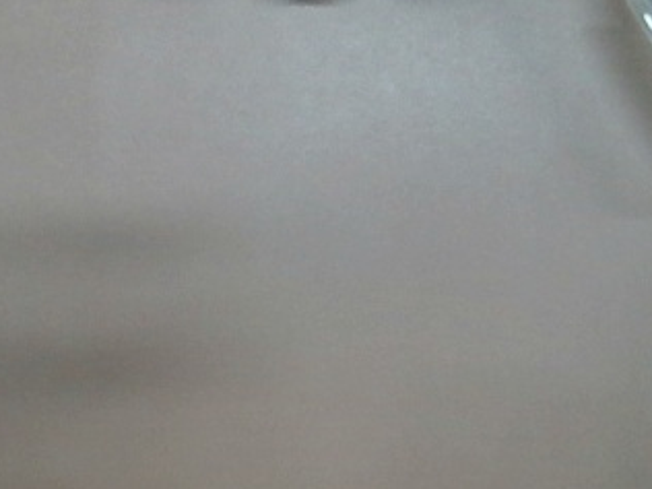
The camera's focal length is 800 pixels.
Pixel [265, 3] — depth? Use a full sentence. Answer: The distance from the camera to pixel [265, 3] is 55.0 cm.
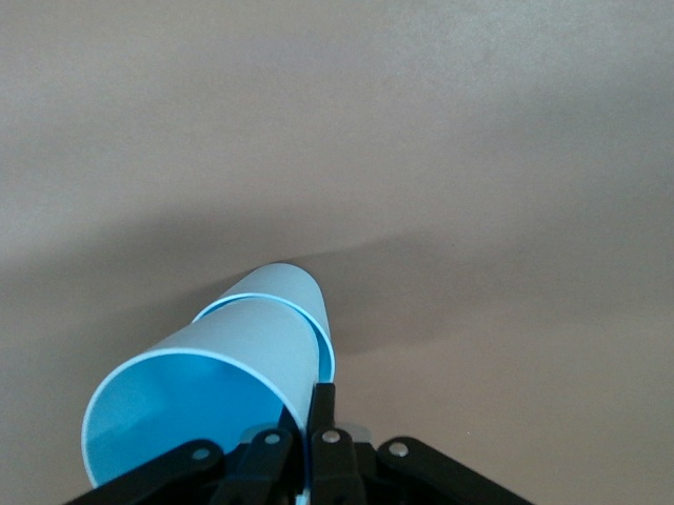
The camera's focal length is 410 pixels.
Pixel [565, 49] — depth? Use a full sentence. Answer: The distance from the camera to pixel [565, 49] is 22.9 cm.
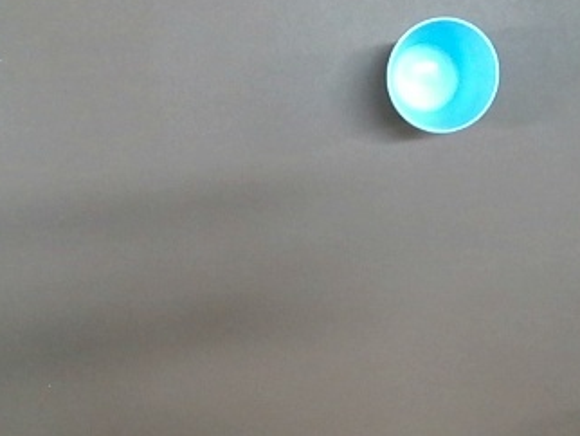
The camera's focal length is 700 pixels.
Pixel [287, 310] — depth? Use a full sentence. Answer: The distance from the camera to pixel [287, 310] is 58.6 cm.
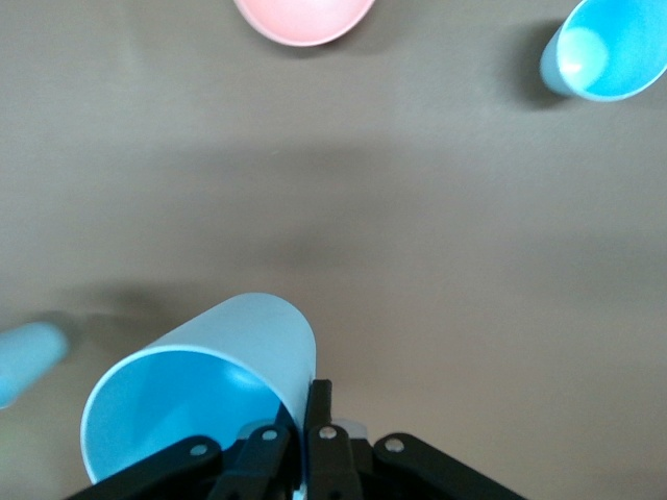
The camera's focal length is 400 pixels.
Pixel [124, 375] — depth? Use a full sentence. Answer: The distance from the camera to pixel [124, 375] is 15.4 cm.
